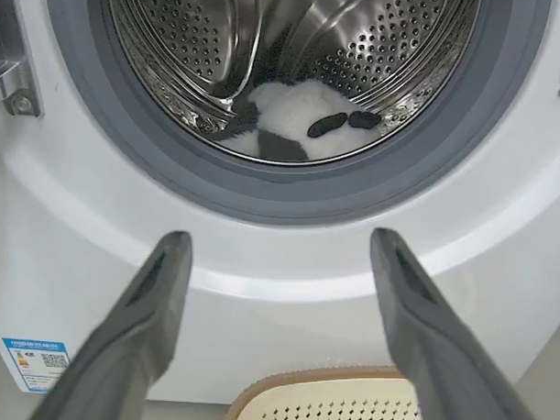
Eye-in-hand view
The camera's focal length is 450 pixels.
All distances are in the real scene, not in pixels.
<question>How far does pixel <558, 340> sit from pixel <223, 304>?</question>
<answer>approximately 58.7 cm</answer>
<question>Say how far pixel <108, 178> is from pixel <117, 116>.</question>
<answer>approximately 6.2 cm</answer>
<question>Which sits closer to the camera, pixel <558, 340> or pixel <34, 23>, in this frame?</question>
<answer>pixel <34, 23></answer>
